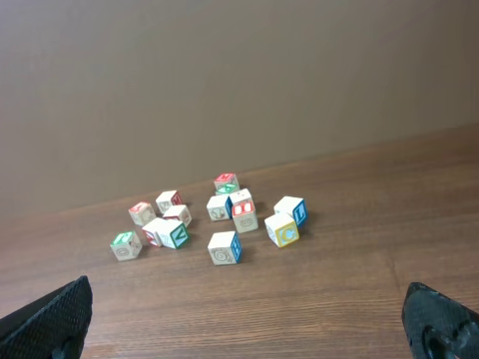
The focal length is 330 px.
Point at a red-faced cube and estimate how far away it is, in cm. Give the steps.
Position in the image: (244, 217)
Endpoints: (241, 204), (248, 230)
Size in the image = √((248 − 241)² + (230 − 204)²) = 27 px
True size ≈ 3.8 cm
Distance from the camera = focal length × true size / size in the image = 330 × 3.8 / 27 = 46.4 cm
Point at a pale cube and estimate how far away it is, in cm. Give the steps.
Position in the image: (225, 244)
Endpoints: (209, 249), (240, 246)
Size in the image = √((240 − 209)² + (249 − 246)²) = 31 px
True size ≈ 3.9 cm
Distance from the camera = focal length × true size / size in the image = 330 × 3.9 / 31 = 41.5 cm
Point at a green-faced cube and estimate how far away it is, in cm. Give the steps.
Position in the image: (125, 244)
Endpoints: (113, 250), (140, 241)
Size in the image = √((140 − 113)² + (250 − 241)²) = 28 px
True size ≈ 4.0 cm
Distance from the camera = focal length × true size / size in the image = 330 × 4.0 / 28 = 47.1 cm
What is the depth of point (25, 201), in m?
0.742
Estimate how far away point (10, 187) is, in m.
0.727
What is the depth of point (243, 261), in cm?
40.2
